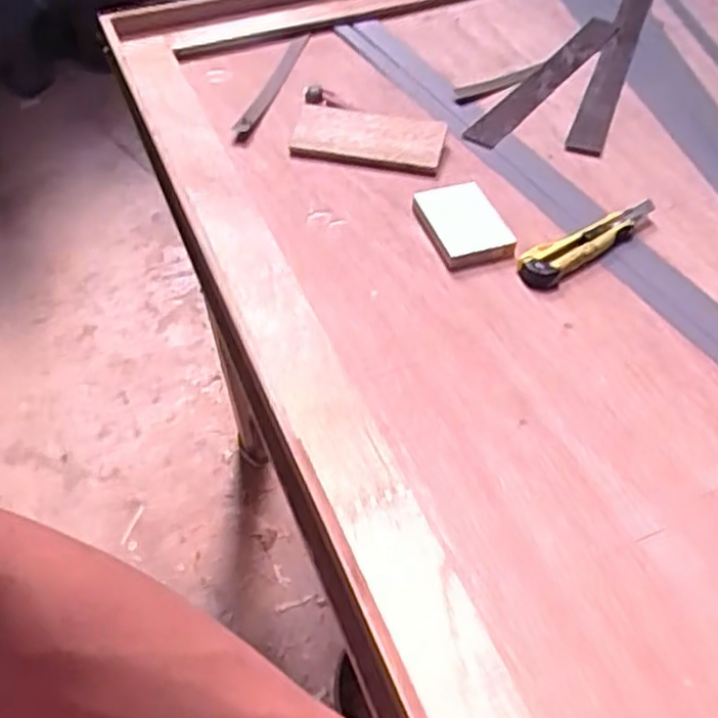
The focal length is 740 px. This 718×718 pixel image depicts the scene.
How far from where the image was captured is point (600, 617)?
540 mm

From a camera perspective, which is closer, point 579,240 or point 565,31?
point 579,240

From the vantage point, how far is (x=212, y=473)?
1618 mm

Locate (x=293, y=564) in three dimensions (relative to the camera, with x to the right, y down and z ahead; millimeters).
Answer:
(-131, 407, 1477)

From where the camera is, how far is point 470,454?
24.94 inches

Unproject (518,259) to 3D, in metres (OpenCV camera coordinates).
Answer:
(0.170, -0.106, 0.793)

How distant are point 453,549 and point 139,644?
1.021 feet

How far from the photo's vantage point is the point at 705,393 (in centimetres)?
68.4

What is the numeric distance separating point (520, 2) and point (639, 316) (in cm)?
76.3

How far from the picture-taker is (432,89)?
1.124 meters

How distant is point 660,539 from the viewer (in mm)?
581

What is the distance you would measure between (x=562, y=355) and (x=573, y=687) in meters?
0.314

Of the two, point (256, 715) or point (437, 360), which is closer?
point (256, 715)

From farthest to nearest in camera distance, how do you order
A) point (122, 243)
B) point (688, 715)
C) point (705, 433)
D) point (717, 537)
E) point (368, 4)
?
point (122, 243), point (368, 4), point (705, 433), point (717, 537), point (688, 715)

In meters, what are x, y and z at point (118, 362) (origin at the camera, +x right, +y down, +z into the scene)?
(-0.580, 0.009, 1.790)

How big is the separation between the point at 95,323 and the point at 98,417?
0.925 feet

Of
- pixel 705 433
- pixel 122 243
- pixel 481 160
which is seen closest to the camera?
pixel 705 433

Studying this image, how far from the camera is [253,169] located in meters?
0.924

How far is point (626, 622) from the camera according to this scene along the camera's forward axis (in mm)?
538

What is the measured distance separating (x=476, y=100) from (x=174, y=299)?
3.806 feet

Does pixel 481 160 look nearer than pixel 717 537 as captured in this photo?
No

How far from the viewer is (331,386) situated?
663mm

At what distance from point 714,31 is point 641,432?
0.825m
